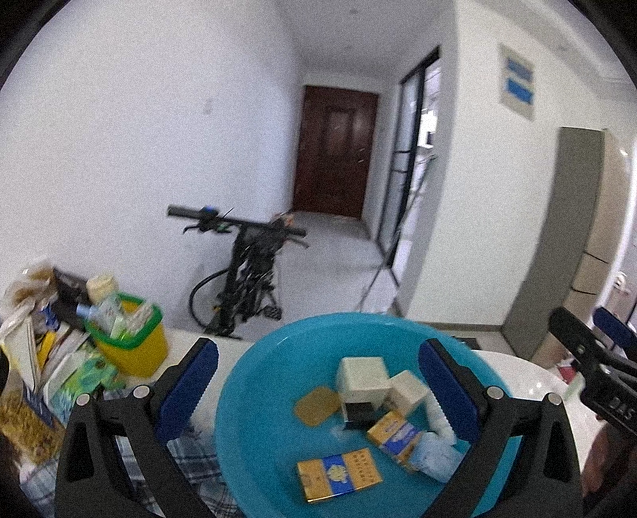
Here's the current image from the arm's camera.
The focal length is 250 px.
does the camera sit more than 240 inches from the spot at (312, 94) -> No
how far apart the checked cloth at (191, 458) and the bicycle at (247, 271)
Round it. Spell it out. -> Forty-one inches
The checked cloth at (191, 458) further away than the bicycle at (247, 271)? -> No
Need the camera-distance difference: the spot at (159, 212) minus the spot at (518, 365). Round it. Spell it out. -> Fifteen inches
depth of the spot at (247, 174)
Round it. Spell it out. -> Sixty-seven inches
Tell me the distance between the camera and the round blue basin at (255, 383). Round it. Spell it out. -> Nine inches
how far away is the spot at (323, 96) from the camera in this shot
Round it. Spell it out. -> One hundred twenty-five inches
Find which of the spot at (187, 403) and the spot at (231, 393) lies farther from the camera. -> The spot at (231, 393)
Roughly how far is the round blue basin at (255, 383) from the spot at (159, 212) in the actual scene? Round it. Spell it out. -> Thirty-two inches
